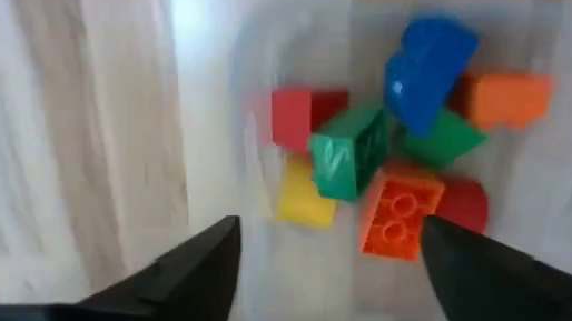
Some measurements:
<question>With x increasing rightward, is the step dx from the image centre to the red block at (463, 208) positive?
A) yes
B) no</question>
<answer>A) yes</answer>
<question>Moving the green block at (349, 141) only sideways to close the gap with the red block at (463, 208), does it go left or right?
A) left
B) right</question>
<answer>B) right</answer>
<question>Starting from the centre of the picture, which direction leads toward the small orange block at (406, 190), right or left?
A) left
B) right</question>
<answer>B) right</answer>
<question>If you read the image row by row starting at the bottom edge, which of the green block at (349, 141) or the red block at (463, 208) comes up first?
A) the green block
B) the red block</question>
<answer>B) the red block</answer>
